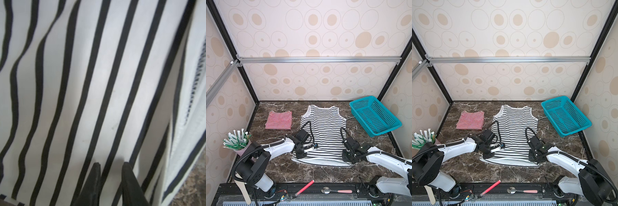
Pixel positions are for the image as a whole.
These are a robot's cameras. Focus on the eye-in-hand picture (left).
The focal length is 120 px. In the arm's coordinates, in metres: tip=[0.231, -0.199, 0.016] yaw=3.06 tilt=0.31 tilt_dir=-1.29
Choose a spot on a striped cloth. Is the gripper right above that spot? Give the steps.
Striped cloth: at (54, 71)
Where the gripper would land: (111, 162)
Error right in the image ≈ -0.045 m
Error up in the image ≈ 0.074 m
Image right, in the arm's axes = (cos(yaw), sin(yaw)) = (cos(3.06), sin(3.06)) = (-0.997, 0.082)
Image up, in the arm's axes = (-sin(yaw), cos(yaw)) = (-0.082, -0.997)
Move = error right × image right + error up × image up = -0.045 × (-0.997, 0.082) + 0.074 × (-0.082, -0.997) = (0.039, -0.077) m
Target = tip + move = (0.231, -0.199) + (0.039, -0.077) = (0.270, -0.276) m
Length of the move = √(0.039² + (-0.077)²) = 0.086 m
Lined up (within 0.02 m)? 0.086 ≥ 0.02, so no
